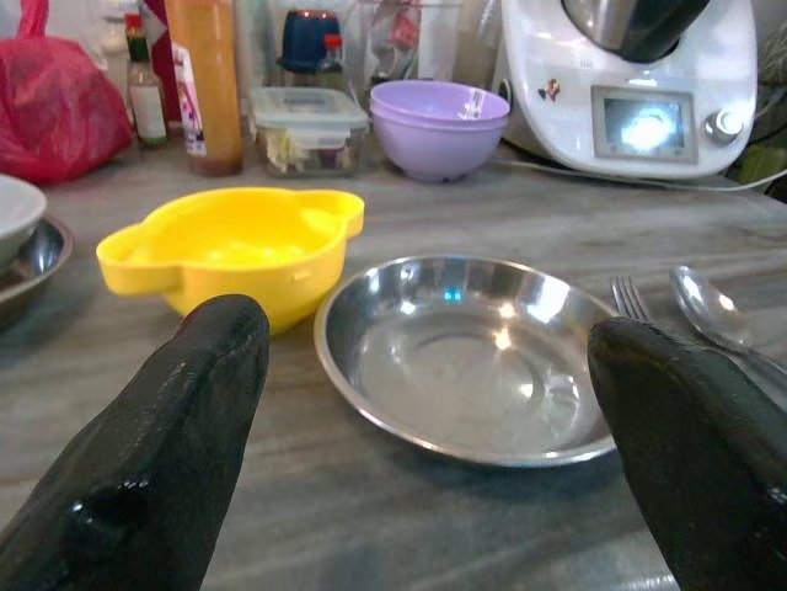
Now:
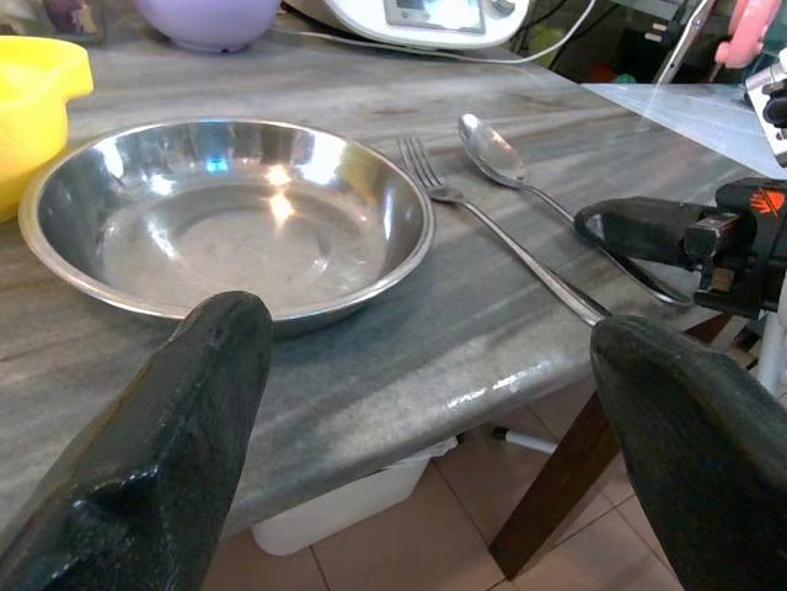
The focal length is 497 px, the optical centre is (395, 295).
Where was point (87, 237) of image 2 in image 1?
[347, 349]
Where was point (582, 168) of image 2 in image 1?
out of view
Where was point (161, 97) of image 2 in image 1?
[397, 223]
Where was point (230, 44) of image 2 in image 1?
[451, 175]
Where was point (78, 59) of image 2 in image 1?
[358, 209]
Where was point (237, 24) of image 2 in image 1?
[462, 159]
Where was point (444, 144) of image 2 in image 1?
[654, 282]
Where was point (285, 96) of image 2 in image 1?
[499, 225]
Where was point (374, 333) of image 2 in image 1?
[589, 481]
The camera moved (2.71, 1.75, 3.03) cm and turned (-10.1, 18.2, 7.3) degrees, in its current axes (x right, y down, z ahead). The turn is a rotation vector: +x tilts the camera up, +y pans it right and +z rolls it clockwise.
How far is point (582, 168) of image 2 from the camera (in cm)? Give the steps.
In image 1: out of view, so can't triangulate
Depth by eye: about 38.9 cm
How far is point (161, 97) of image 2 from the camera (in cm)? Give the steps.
In image 1: (397, 223)
Lens distortion: small
Without the rotation = (397, 223) rotated by (10.1, -18.2, -7.3) degrees = (214, 134)
Shift in x = 214 - 161 = 53 px
Pixels from centre = 214 - 395 = -181 px
Depth = (focal length * move right - pixels from centre * move ahead) / shift = (497 * 2.71 - (-181) * 3.03) / 53 = (1346.87 - (-548.43)) / 53 = 1895.3 / 53 = 35.8 cm
